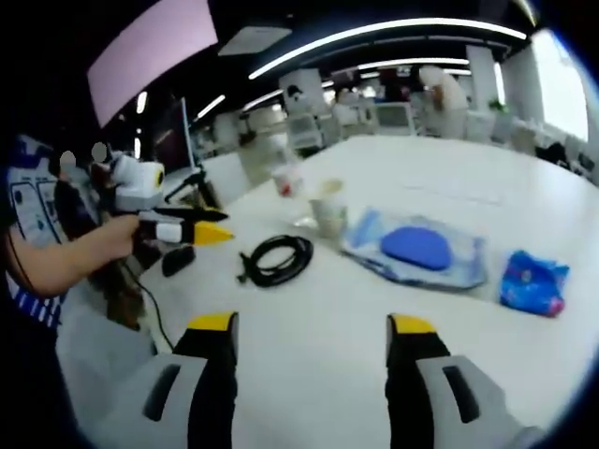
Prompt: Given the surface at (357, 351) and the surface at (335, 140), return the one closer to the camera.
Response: The surface at (357, 351) is closer.

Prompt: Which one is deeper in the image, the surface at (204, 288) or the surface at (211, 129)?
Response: The farther one is the surface at (211, 129).

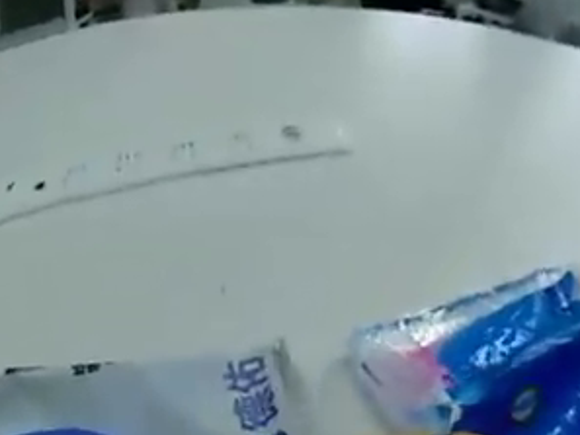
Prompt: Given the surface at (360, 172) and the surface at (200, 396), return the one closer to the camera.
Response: The surface at (200, 396) is closer.

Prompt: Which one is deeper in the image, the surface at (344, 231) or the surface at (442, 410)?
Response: The farther one is the surface at (344, 231).

